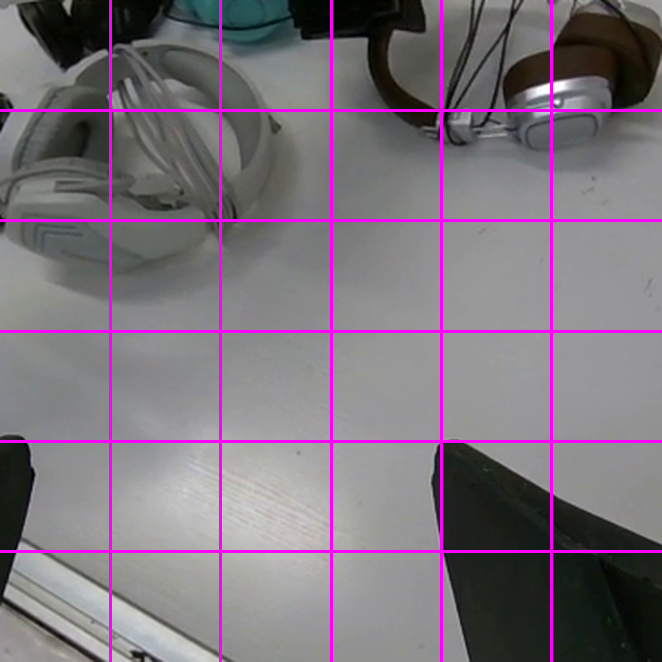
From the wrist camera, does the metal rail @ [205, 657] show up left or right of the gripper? left
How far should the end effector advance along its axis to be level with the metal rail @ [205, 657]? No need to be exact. roughly 6 cm
